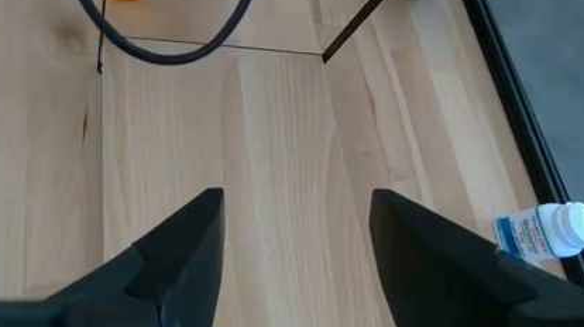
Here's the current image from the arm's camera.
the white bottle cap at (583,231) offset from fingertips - 283 mm right, then 164 mm down, then 255 mm forward
